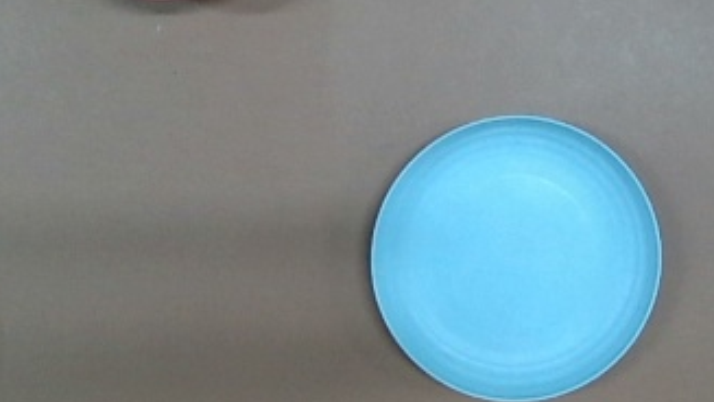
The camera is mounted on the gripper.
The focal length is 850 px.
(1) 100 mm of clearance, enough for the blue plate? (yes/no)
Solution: No
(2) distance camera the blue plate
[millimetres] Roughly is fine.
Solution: The camera is 597 mm from the blue plate.
